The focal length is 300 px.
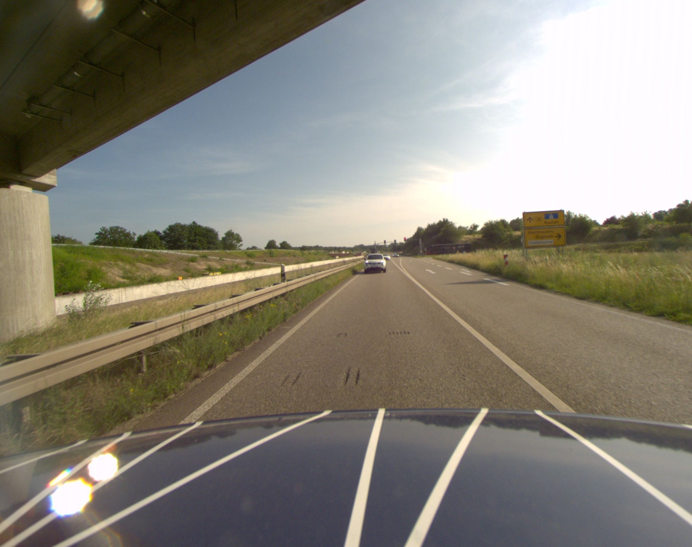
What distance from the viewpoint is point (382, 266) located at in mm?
23731

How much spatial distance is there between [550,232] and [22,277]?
22.8 m

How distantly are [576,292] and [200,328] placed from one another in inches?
434

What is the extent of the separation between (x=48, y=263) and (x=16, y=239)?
1282 millimetres

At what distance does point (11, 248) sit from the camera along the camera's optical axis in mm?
11378

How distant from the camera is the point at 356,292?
13.3m

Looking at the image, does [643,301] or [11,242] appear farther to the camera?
[11,242]

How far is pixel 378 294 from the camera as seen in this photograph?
39.9 feet

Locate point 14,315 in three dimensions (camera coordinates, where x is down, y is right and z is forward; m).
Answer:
(1.33, -10.69, 11.49)

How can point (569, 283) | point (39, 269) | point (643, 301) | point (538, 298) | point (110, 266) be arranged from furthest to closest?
point (110, 266), point (39, 269), point (569, 283), point (538, 298), point (643, 301)

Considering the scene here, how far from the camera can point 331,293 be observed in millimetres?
13089

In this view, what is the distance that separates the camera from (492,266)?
1988cm

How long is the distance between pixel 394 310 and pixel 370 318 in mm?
1147

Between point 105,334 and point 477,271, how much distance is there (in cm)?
1977

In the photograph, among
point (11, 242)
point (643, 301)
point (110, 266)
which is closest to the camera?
point (643, 301)

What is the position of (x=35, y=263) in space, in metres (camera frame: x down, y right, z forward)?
(-0.39, -10.63, 12.01)

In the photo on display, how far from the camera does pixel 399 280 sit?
17500 mm

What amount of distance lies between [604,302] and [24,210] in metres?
18.8

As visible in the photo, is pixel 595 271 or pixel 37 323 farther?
pixel 37 323

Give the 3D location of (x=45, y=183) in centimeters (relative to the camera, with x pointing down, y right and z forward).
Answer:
(-331, -1071, 1229)

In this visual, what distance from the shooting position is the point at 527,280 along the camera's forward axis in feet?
44.2

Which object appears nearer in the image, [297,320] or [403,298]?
[297,320]

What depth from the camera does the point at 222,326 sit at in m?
6.03
